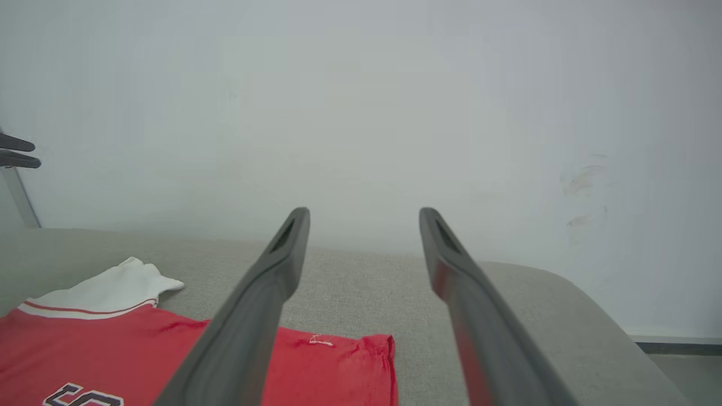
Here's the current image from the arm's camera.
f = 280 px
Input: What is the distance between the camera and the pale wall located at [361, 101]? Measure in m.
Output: ~0.553 m
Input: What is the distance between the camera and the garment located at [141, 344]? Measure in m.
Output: ~0.277 m
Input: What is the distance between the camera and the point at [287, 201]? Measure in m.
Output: ~0.641 m
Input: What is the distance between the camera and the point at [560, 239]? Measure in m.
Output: ~0.599 m
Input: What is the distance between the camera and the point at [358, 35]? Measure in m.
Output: ~0.517 m
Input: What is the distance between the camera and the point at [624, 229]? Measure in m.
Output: ~0.577 m
